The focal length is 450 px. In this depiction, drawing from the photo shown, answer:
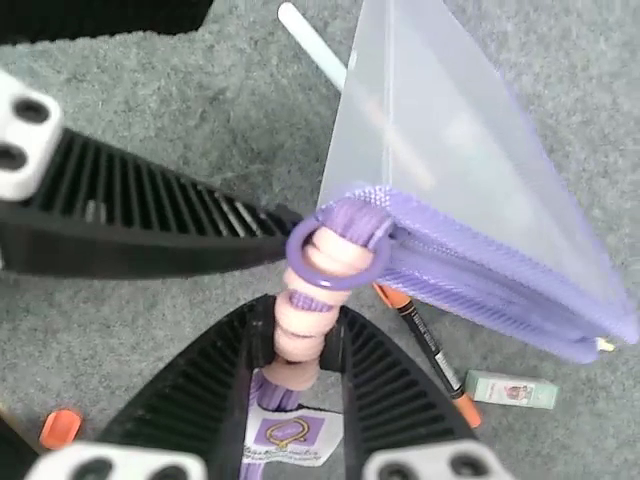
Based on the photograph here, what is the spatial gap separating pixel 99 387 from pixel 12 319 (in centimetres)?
6.2

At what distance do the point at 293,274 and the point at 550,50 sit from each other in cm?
29.4

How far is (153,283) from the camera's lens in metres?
0.271

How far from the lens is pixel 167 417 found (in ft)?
0.275

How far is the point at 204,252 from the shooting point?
9.3 centimetres

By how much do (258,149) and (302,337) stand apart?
0.601 ft

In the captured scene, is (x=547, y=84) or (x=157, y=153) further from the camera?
(x=547, y=84)

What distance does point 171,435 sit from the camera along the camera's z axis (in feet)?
0.264

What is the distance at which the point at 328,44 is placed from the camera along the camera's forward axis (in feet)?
0.932

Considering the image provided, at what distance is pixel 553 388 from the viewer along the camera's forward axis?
11.84 inches

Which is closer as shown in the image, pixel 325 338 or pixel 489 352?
pixel 325 338

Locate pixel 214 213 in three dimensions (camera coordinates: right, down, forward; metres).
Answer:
(-0.025, -0.006, 0.098)

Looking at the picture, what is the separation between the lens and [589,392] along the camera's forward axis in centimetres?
32.2

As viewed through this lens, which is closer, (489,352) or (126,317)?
(126,317)

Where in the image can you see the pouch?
(429, 170)

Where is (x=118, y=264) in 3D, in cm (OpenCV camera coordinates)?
(-4.1, 0.5, 8.8)

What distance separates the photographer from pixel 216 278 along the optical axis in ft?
0.908

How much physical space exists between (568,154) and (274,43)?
212mm
